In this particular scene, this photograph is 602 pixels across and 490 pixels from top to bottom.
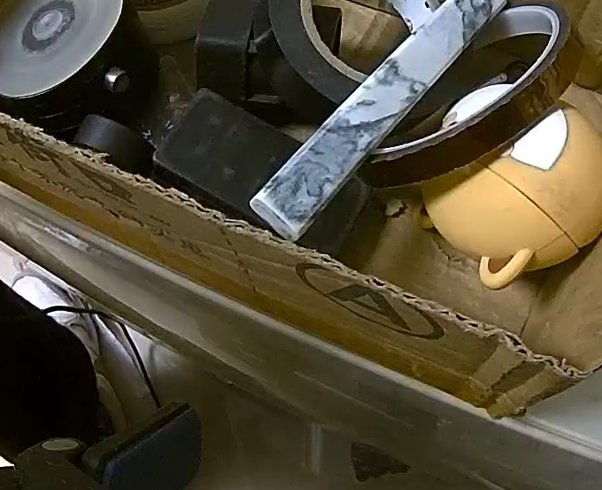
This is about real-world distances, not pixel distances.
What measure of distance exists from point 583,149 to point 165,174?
4.98 inches

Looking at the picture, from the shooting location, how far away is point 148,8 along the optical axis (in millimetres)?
229

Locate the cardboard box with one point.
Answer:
(570, 291)

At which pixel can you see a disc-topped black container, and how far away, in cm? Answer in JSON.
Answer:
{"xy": [52, 26], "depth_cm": 20.6}

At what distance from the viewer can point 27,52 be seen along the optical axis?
20.5 centimetres

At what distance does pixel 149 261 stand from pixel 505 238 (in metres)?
0.122

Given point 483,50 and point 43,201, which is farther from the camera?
point 43,201

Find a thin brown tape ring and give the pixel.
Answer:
(517,114)

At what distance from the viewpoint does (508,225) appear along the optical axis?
166 millimetres

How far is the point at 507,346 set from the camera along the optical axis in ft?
0.432

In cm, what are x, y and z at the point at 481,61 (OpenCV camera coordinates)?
(5.8, -6.1, 20.8)

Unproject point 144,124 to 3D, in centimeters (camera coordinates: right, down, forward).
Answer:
(-5.6, -4.2, 22.8)

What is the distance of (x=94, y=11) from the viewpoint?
20.4cm

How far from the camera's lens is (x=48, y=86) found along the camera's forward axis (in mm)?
197

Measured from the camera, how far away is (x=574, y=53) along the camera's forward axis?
6.66 inches

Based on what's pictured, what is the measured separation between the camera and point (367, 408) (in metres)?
0.228

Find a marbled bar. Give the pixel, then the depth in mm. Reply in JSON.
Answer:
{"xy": [380, 105], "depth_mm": 183}

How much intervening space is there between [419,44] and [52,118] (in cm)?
12.0

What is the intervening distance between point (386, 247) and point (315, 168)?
55 mm

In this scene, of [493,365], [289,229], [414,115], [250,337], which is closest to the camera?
[493,365]

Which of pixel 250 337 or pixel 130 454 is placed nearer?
pixel 130 454

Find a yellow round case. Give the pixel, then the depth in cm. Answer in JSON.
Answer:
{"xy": [535, 194], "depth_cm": 15.9}
